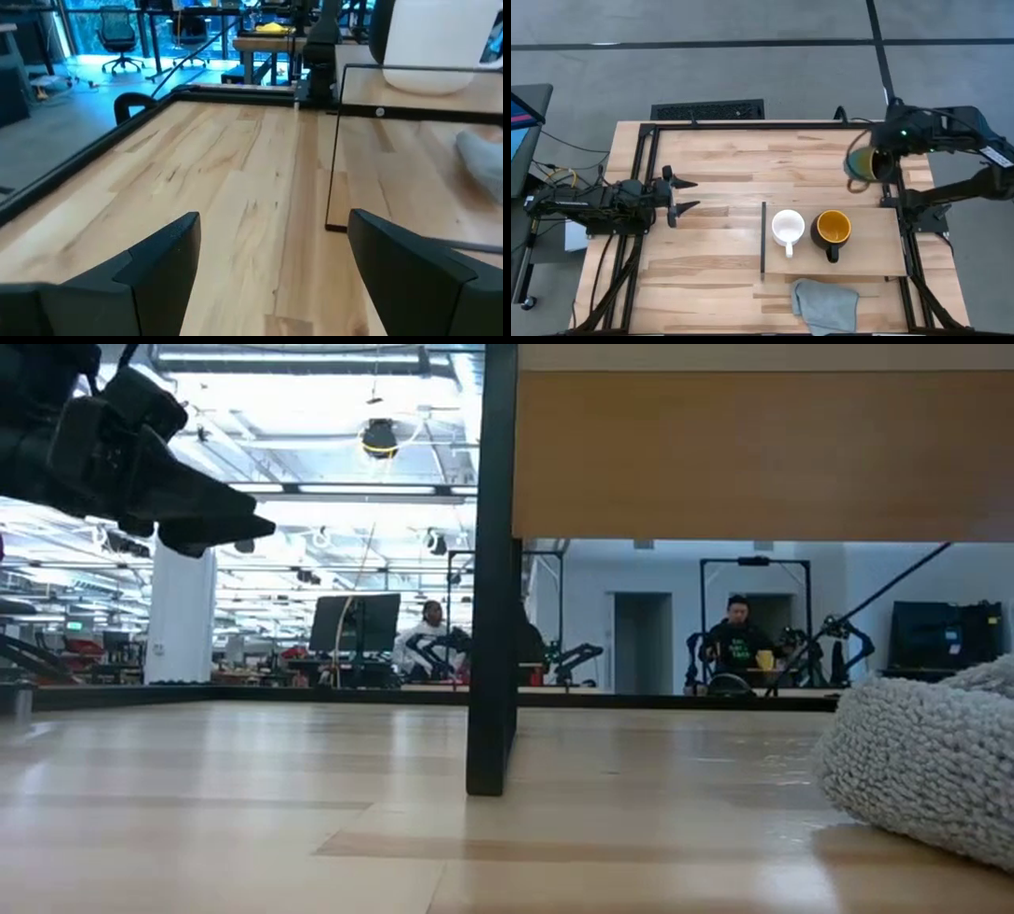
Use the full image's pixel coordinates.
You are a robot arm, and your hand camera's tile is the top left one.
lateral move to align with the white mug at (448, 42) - right by 17.5cm
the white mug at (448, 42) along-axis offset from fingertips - 20.0cm
